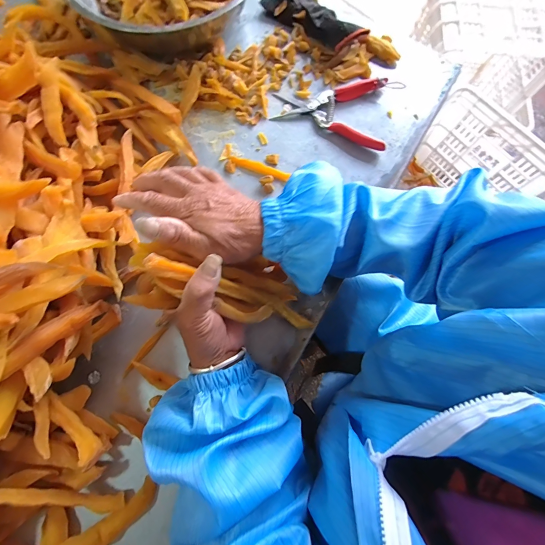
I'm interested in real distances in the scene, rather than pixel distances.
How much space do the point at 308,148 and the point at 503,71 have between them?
1.028m

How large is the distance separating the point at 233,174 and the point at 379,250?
25.2 centimetres

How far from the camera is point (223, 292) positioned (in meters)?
0.289

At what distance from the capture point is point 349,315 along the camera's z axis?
0.455 meters

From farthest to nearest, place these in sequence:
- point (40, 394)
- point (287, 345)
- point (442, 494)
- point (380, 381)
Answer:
point (287, 345), point (380, 381), point (40, 394), point (442, 494)

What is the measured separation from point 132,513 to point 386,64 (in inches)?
28.08

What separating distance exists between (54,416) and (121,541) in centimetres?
15.6

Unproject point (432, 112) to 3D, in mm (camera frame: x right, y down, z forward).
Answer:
(252, -251, 466)

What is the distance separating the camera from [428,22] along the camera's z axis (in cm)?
89.8

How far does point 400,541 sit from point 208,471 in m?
0.148

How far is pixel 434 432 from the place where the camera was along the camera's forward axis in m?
0.197

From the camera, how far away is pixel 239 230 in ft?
0.913

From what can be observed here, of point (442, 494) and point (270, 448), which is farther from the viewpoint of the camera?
point (270, 448)

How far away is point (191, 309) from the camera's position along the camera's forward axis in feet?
0.872

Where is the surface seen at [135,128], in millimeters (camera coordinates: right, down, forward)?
(-197, -207, 426)

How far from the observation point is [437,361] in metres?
0.255

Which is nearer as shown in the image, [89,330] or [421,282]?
[421,282]

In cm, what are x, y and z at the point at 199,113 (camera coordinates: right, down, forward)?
(-11.3, -24.6, 45.9)

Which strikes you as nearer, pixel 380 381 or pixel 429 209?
pixel 429 209

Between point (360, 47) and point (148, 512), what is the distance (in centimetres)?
71.7

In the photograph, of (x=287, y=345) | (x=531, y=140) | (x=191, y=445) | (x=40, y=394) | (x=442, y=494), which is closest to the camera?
(x=442, y=494)

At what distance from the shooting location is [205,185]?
1.027ft

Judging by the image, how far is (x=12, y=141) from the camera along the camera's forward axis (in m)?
0.340
